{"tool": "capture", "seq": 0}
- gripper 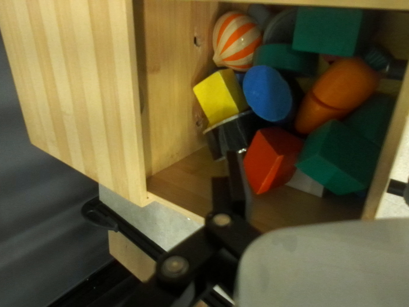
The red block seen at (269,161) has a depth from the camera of 221 mm.
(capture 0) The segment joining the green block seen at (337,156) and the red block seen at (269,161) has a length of 46 mm.
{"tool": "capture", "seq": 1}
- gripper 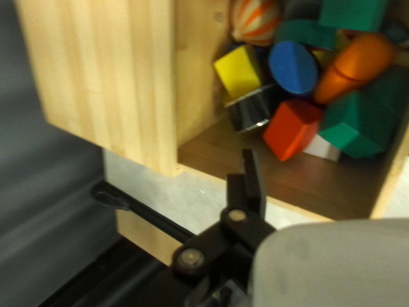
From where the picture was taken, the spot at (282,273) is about 71 mm away.
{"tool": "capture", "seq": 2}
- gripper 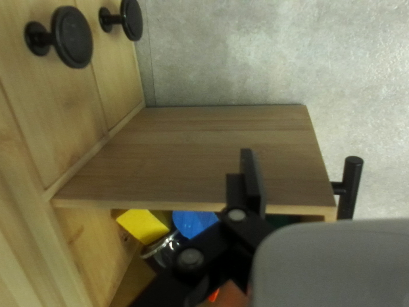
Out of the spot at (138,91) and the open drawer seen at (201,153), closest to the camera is the open drawer seen at (201,153).
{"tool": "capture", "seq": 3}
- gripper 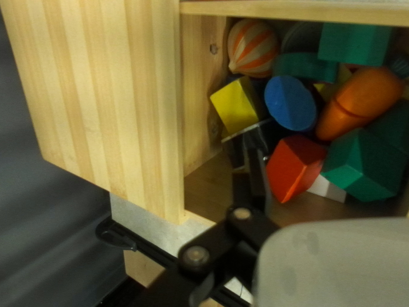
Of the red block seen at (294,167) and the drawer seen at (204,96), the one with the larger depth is the drawer.
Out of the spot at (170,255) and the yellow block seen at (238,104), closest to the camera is the yellow block seen at (238,104).
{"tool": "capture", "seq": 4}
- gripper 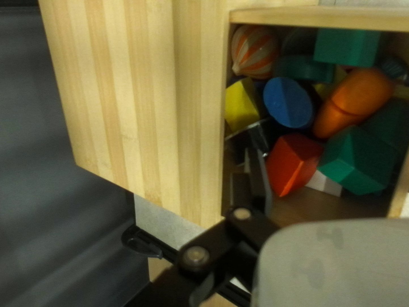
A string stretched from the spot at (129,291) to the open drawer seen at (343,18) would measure 900 mm.
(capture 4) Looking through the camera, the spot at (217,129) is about 205 mm away.
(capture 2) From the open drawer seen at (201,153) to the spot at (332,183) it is 105 mm.
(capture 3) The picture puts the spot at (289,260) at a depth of 73 mm.
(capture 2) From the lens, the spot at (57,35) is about 154 mm away.
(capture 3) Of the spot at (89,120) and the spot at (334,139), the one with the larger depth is the spot at (89,120).
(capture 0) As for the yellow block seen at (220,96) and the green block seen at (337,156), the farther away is the yellow block.
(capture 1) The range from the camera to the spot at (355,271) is 68 mm.
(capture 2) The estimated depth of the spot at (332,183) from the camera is 230 mm.
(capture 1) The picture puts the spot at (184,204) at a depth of 548 mm.
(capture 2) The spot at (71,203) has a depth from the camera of 178 mm.
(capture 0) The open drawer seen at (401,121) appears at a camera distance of 131 mm.
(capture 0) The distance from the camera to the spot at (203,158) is 307 mm.
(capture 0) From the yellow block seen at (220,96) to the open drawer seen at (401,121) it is 154 mm.
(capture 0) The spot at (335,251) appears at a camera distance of 73 mm.
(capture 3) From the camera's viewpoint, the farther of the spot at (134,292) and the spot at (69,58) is the spot at (134,292).
